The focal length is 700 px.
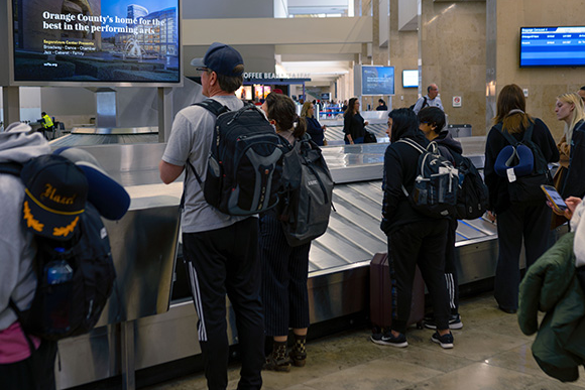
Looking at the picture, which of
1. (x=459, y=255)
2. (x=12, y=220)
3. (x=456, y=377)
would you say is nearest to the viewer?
(x=12, y=220)

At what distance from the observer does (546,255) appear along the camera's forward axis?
2659 millimetres

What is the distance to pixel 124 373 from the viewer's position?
3691mm

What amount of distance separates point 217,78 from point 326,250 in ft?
7.22

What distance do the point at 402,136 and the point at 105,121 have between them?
23.6 ft

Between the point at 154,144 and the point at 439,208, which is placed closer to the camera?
the point at 439,208

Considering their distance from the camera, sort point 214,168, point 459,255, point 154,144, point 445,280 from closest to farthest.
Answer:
point 214,168, point 445,280, point 459,255, point 154,144

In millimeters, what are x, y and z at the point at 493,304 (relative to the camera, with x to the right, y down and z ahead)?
(1666, 907, 5947)

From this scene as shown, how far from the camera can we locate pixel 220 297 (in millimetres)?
3424

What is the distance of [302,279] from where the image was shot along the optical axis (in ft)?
14.2

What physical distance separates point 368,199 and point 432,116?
1931mm

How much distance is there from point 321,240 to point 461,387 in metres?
1.81

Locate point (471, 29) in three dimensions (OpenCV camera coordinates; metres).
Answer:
(4.83, -4.46, 18.89)

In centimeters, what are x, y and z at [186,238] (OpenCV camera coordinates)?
(-51, 21, 341)

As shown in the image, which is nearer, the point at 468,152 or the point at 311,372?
the point at 311,372

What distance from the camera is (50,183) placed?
1782 millimetres

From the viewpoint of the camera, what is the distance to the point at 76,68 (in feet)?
27.8

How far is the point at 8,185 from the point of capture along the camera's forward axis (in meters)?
1.83

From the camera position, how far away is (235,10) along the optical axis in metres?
32.3

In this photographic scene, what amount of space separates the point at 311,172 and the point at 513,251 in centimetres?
223

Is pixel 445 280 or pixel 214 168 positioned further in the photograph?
pixel 445 280

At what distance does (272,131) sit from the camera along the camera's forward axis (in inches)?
134

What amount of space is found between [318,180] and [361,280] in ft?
3.90
